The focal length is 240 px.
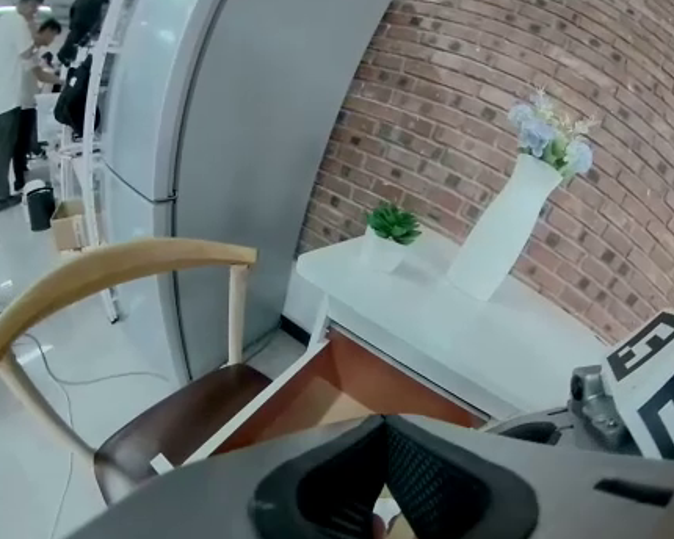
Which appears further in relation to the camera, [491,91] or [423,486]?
[491,91]

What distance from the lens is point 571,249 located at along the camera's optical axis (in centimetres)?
52.3

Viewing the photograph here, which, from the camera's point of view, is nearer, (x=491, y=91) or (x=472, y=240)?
(x=472, y=240)

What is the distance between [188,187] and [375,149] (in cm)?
58.8

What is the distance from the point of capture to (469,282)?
351 millimetres

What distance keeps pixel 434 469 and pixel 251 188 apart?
27.82 inches

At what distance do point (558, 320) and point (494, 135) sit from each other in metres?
0.573

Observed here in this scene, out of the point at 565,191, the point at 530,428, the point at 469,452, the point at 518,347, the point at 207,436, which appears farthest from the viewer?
the point at 565,191

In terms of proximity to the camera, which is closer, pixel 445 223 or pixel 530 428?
pixel 530 428

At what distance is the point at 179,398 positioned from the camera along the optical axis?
36.9 cm

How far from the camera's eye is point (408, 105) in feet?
2.273

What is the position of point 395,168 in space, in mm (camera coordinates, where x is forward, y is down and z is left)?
(769, -349, -189)

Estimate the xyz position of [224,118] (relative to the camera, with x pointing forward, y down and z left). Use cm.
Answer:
(46.7, -32.5, 24.7)

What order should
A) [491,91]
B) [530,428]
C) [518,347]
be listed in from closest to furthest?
[530,428] → [518,347] → [491,91]

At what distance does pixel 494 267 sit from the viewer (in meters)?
0.330

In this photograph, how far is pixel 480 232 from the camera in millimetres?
337

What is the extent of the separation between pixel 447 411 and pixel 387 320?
21.8 cm

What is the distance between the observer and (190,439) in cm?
31.0

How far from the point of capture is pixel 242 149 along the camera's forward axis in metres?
0.552

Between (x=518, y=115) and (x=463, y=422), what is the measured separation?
511 mm

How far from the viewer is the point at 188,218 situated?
0.524 metres

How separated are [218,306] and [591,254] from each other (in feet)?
3.962

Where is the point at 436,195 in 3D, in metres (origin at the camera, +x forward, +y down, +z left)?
(0.720, -0.251, -0.315)
